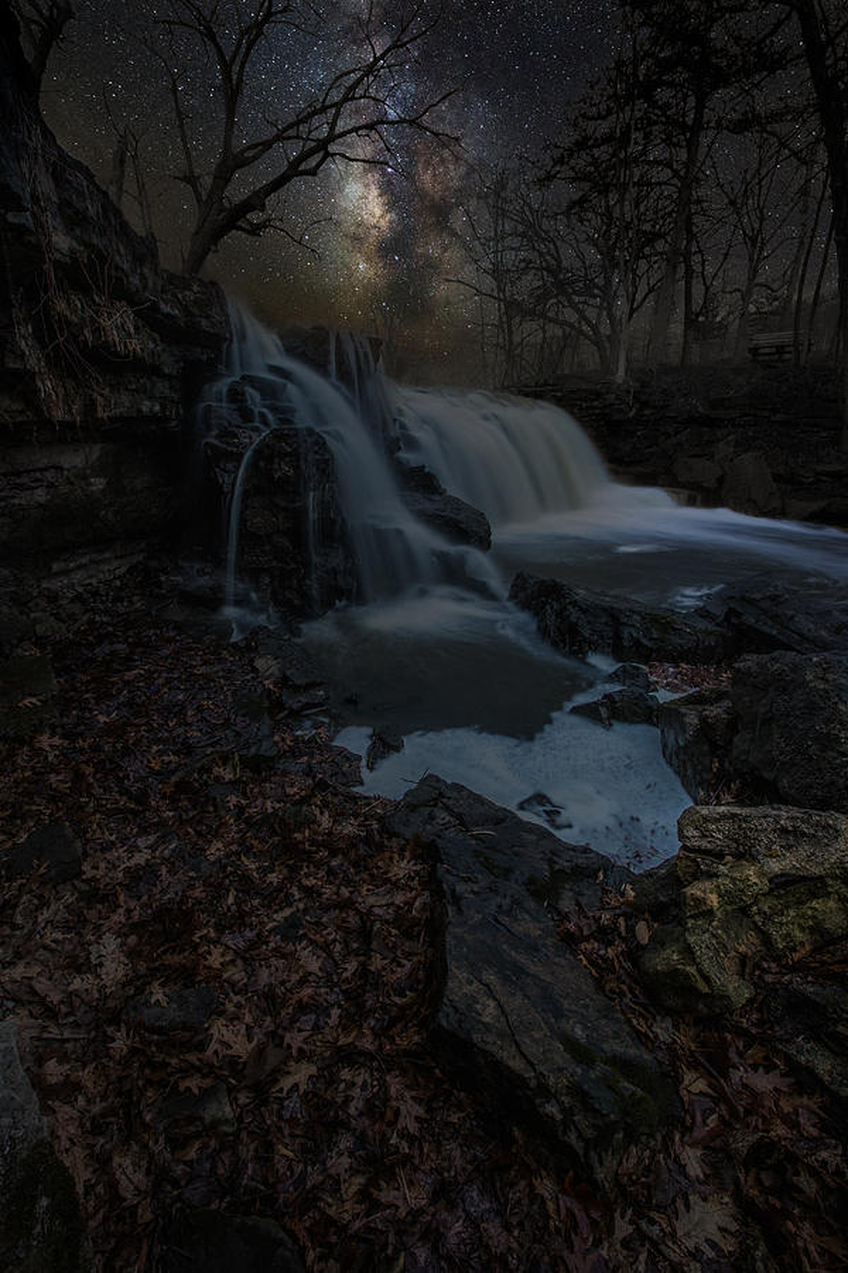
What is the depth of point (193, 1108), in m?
2.174
